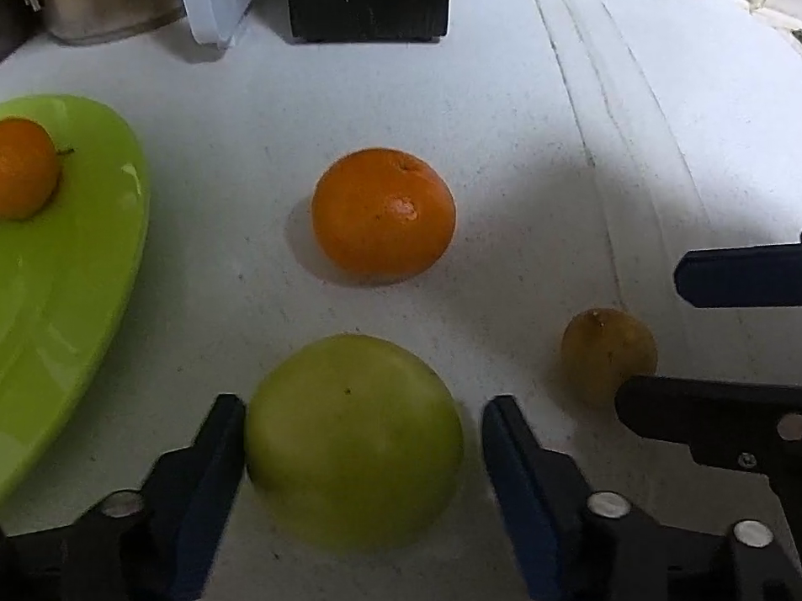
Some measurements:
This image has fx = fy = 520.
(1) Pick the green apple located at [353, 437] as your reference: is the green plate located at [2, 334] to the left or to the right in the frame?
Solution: left
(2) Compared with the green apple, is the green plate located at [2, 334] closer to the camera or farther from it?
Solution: farther
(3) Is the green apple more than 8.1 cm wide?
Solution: nope
